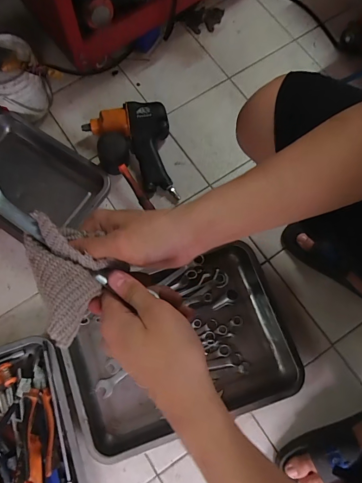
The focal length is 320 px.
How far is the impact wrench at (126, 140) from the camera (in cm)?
68.5
